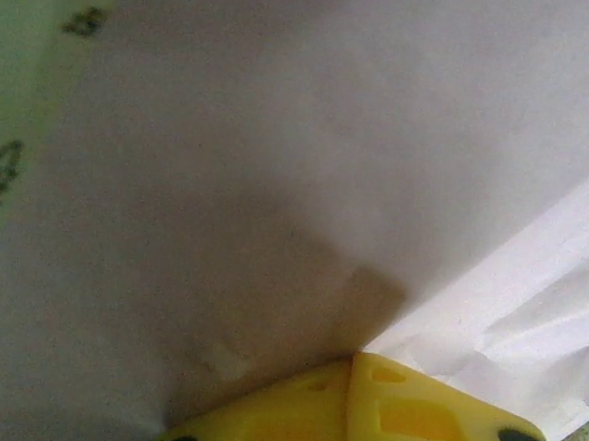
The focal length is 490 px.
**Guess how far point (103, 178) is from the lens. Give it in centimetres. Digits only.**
4.1

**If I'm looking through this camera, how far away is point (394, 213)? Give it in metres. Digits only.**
0.065

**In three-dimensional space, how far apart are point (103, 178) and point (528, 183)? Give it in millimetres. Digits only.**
66

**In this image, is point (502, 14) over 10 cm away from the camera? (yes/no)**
no

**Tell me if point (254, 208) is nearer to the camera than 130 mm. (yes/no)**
yes

